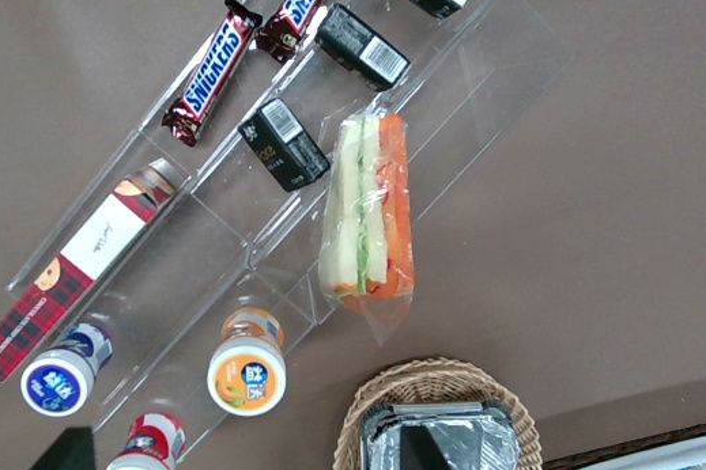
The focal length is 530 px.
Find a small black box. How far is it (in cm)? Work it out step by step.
Pixel: (274, 133)
Edges: (257, 111), (312, 182)
Span in the image = √((312 − 257)² + (182 − 111)²) = 90 px
True span ≈ 7.0 cm
Distance from the camera = focal length × true span ÷ span in the image = 530 × 7.0 ÷ 90 = 41.2 cm
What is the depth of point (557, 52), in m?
0.526
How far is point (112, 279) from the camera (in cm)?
58.5
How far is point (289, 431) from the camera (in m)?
0.634
